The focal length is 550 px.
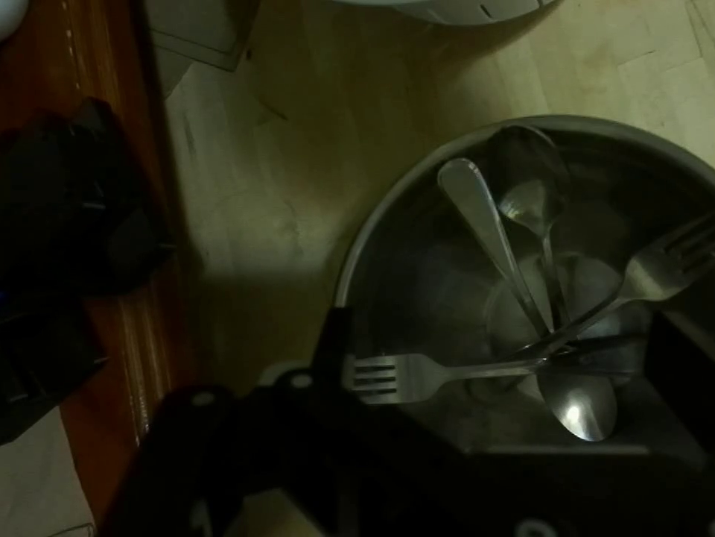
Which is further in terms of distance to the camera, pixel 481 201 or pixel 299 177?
pixel 299 177

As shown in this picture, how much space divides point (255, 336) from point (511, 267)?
24.8 centimetres

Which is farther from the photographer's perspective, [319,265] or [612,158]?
[319,265]

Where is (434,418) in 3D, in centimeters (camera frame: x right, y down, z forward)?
(4.6, 8.9, 32.1)

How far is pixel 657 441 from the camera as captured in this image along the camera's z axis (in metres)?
0.305

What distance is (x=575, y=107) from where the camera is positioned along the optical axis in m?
0.351

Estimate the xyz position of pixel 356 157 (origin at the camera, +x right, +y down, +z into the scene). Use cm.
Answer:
(0.0, -8.6, 42.5)

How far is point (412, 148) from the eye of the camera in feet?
1.323

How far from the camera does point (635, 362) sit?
319 millimetres

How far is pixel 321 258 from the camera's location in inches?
17.24

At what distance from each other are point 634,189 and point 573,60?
0.450 ft

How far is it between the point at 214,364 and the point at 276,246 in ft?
0.396

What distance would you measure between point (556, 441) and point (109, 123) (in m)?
0.316

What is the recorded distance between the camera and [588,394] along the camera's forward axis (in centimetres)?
33.0

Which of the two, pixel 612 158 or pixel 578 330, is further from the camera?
pixel 578 330

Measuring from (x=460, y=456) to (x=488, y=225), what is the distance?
21.2 centimetres

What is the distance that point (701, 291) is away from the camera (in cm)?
24.5

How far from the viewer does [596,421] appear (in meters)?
0.327

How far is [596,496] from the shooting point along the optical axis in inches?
3.28

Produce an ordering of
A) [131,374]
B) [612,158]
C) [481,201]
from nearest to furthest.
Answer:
[612,158] < [481,201] < [131,374]

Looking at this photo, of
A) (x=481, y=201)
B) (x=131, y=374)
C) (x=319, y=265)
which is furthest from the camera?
(x=319, y=265)

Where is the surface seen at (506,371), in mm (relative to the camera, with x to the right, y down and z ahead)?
(82, 57, 297)

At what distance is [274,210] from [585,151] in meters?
0.272
